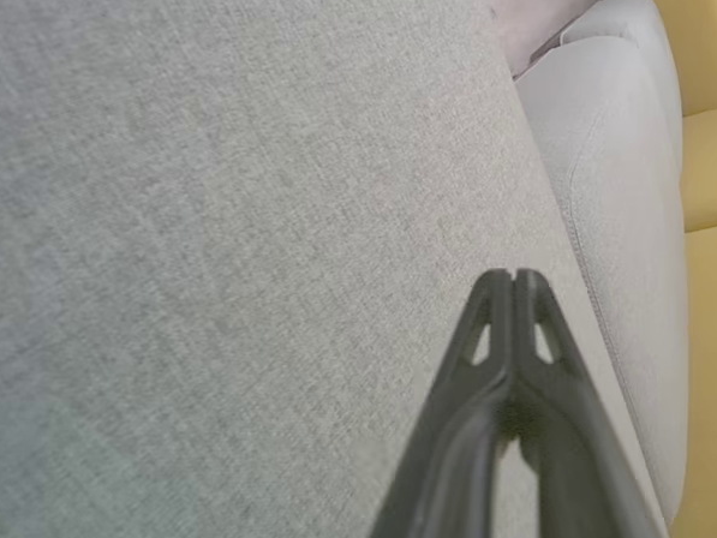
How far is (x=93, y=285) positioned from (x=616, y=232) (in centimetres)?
62.2

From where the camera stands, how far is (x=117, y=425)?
0.427 ft

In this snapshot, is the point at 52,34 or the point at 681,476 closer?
the point at 52,34

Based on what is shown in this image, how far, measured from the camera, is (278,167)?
17.2 cm

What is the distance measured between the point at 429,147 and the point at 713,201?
1.70 metres

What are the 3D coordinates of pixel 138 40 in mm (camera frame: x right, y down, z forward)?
(-49, -53, 147)

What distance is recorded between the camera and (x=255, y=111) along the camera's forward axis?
17.0 cm

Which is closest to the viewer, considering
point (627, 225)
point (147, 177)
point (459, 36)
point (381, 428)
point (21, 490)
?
point (21, 490)

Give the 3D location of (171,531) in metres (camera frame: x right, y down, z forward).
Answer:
(-0.037, 0.054, 0.135)

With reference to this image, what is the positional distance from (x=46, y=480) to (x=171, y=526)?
0.03 metres

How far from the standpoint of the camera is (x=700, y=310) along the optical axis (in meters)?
1.20

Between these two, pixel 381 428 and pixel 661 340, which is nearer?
pixel 381 428

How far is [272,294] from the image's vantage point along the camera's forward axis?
163mm

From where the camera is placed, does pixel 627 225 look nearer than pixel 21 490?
No

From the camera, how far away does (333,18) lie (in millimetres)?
207

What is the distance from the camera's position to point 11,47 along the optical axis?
0.13m

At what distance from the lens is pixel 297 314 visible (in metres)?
0.17

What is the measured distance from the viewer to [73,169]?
131 mm

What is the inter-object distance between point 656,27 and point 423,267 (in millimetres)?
2200

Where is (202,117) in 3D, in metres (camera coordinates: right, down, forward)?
(-0.037, -0.038, 0.156)

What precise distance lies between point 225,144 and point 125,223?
3.5 cm

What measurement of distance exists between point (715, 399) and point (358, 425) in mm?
1024

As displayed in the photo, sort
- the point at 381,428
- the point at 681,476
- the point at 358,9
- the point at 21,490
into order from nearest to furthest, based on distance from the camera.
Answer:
the point at 21,490, the point at 381,428, the point at 358,9, the point at 681,476
